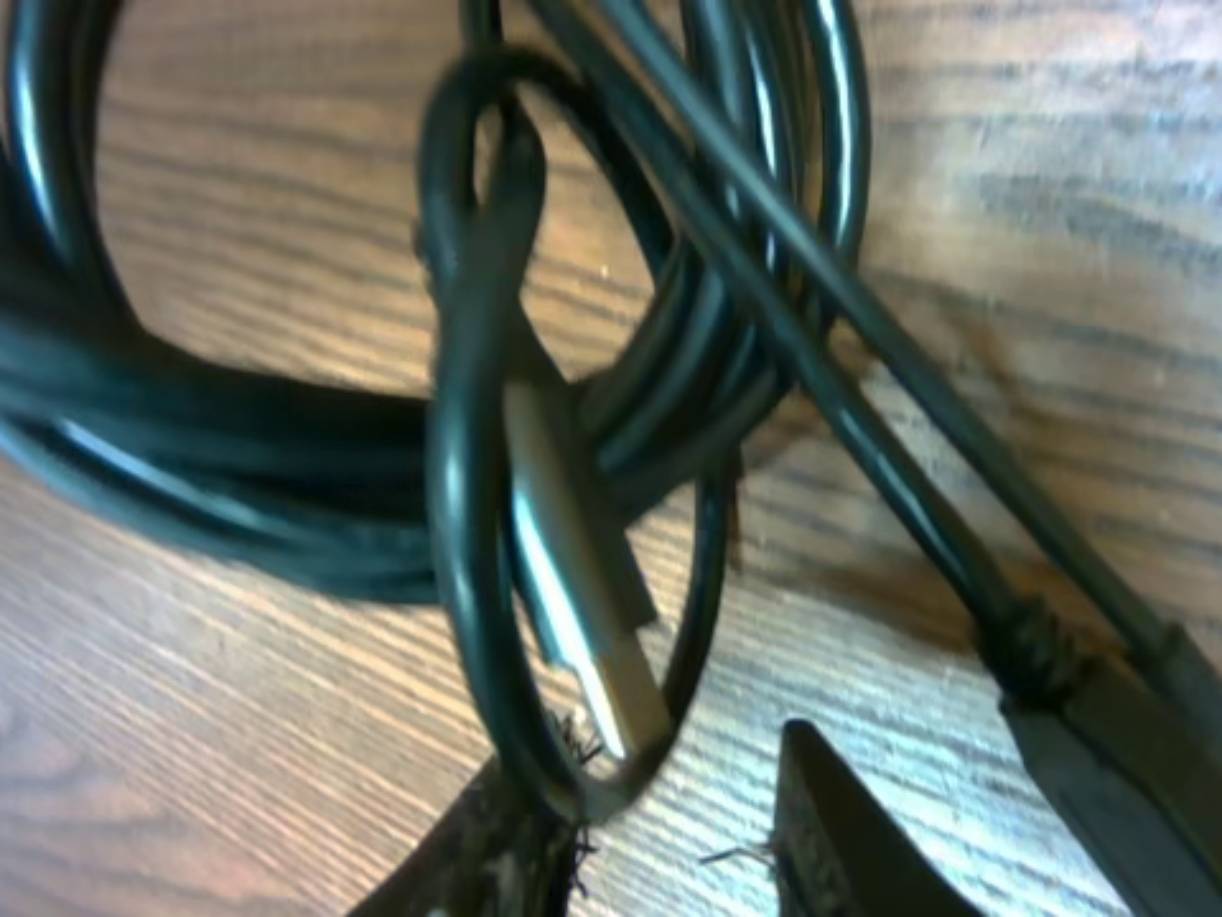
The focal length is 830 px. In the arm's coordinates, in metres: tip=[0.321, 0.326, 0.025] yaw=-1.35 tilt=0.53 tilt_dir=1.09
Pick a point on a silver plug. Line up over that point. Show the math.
Silver plug: at (594, 625)
Where the gripper would land: (775, 668)
Gap right in the image ≈ 0.004 m
Gap up in the image ≈ 0.025 m
Image right, in the arm's axes = (cos(yaw), sin(yaw)) = (cos(-1.35), sin(-1.35)) = (0.219, -0.976)
Image up, in the arm's axes = (-sin(yaw), cos(yaw)) = (0.976, 0.219)
Move = gap right · image right + gap up · image up = 0.004 · (0.219, -0.976) + 0.025 · (0.976, 0.219) = (0.025, 0.002) m
Target = tip + move = (0.321, 0.326) + (0.025, 0.002) = (0.346, 0.328) m
Length of the move = √(0.025² + 0.002²) = 0.025 m
Lined up before the move (within 0.02 m)? 0.025 ≥ 0.02, so no
